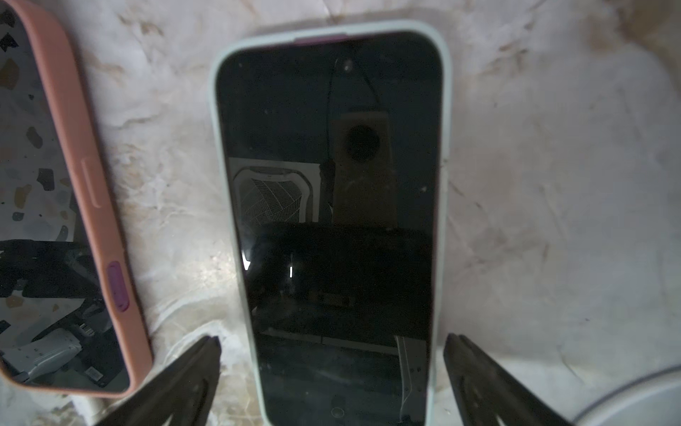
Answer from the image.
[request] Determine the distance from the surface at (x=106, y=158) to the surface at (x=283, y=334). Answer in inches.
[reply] 3.8in
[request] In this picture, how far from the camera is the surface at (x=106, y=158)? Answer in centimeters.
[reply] 9.3cm
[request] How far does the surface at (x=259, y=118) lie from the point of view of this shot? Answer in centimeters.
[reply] 8.2cm
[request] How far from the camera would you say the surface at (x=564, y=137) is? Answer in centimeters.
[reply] 7.9cm
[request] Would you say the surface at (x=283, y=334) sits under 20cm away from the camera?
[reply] yes
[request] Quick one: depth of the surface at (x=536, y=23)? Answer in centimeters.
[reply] 7.3cm
